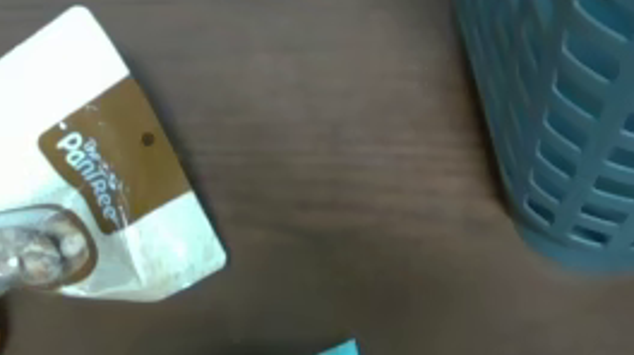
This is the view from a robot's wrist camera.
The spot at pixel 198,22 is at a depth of 53.7 centimeters.
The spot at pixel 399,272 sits 42.9 centimeters from the camera.
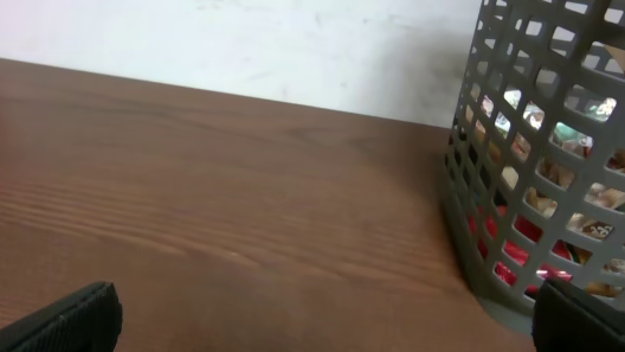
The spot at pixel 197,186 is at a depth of 39.8 centimeters.
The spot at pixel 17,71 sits 56.5 centimeters from the camera.
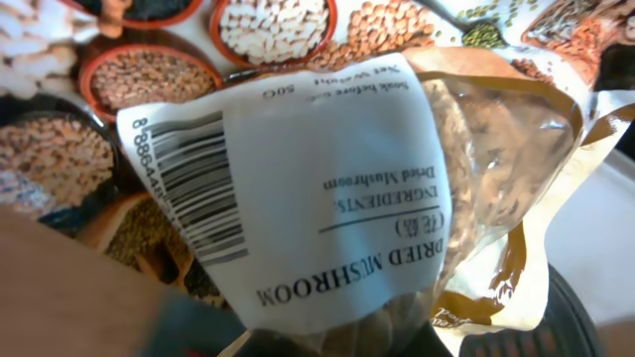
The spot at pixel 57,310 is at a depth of 35.0 centimeters.
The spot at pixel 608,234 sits 56.9 centimeters from the camera.
